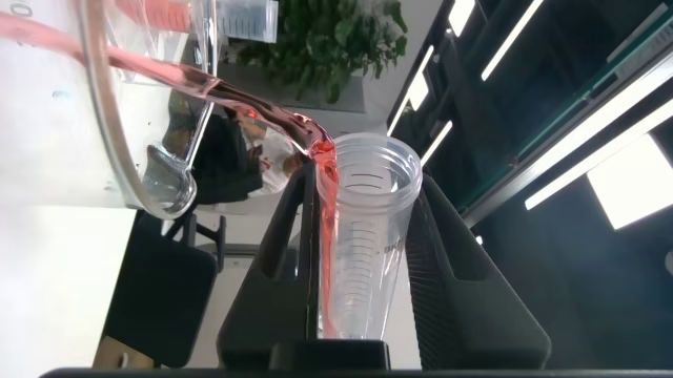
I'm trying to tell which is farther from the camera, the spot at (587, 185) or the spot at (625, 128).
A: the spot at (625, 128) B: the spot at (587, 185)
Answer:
B
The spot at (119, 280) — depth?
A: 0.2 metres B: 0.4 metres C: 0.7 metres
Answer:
C
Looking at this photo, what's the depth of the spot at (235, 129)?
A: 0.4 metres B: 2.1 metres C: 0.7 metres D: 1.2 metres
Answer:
B
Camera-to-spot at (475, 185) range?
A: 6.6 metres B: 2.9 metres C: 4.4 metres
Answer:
C
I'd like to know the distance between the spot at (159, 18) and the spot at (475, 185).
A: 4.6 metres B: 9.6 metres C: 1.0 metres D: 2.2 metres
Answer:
A
